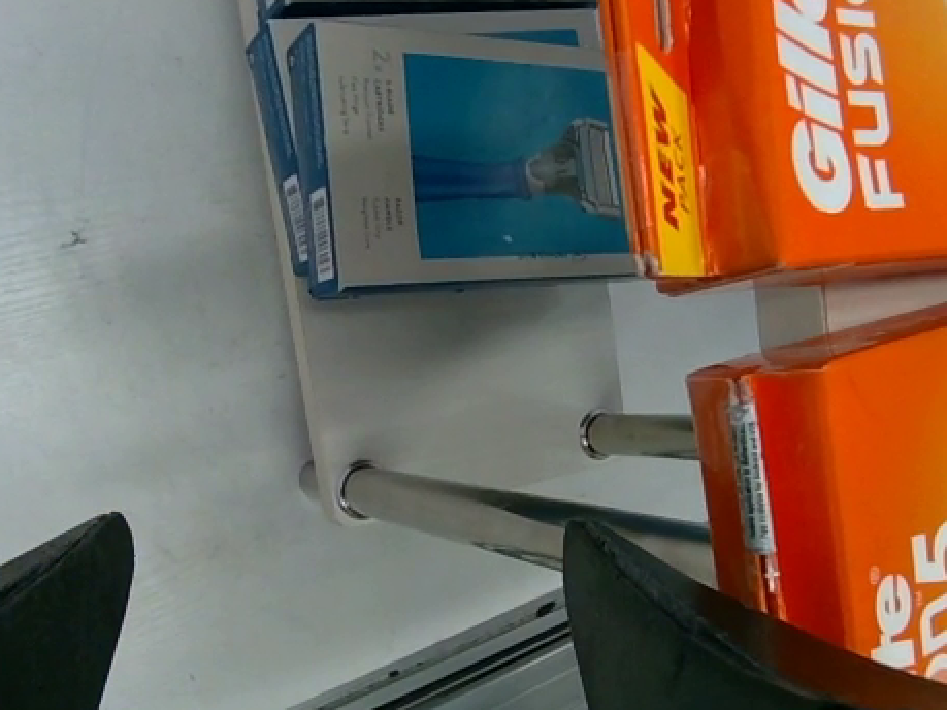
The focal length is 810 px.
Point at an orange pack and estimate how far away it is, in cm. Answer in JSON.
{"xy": [828, 87], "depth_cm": 11.6}
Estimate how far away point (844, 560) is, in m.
0.114
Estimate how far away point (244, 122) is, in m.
0.457
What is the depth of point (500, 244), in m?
0.376
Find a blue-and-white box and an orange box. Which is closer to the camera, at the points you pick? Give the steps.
Blue-and-white box: at (461, 157), depth ≈ 36.6 cm
Orange box: at (869, 453), depth ≈ 11.5 cm
Depths: 11.5 < 36.6
Closer to the camera: orange box
